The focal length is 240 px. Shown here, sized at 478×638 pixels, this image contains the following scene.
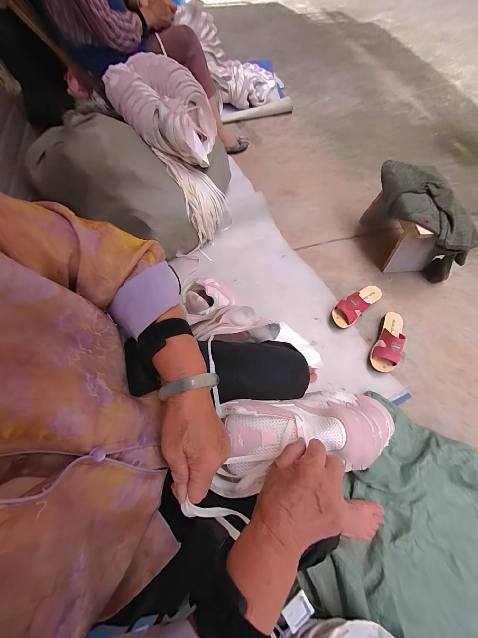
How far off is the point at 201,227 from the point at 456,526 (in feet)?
3.908

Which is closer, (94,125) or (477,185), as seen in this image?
(94,125)

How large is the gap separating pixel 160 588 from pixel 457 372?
98.0 cm

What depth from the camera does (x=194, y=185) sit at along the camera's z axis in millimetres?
901

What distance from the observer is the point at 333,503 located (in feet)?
0.755

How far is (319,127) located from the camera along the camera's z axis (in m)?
1.416

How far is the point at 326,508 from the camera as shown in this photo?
0.230m

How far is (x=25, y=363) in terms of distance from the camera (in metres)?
0.177

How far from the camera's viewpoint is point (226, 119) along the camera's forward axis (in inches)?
54.38

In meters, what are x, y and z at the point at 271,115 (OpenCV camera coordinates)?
(0.195, -1.225, 1.433)

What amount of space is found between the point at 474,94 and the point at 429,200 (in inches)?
66.80

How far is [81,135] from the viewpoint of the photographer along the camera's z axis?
2.354 feet

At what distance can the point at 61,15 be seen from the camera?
2.644 ft

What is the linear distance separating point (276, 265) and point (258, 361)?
25.88 inches

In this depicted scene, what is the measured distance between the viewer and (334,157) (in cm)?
129.6

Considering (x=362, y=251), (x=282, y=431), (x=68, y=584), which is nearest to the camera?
(x=68, y=584)

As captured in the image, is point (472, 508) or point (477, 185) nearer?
point (472, 508)

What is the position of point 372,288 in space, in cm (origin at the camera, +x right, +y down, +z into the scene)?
(49.3, -11.1, 87.8)

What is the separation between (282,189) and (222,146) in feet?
1.106

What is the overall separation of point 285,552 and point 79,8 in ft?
4.791

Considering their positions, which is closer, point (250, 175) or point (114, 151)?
point (114, 151)

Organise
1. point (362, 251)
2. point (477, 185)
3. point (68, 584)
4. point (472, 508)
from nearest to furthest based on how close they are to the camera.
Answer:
point (68, 584)
point (472, 508)
point (362, 251)
point (477, 185)

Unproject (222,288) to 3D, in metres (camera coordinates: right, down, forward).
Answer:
(-0.047, -0.086, 0.669)
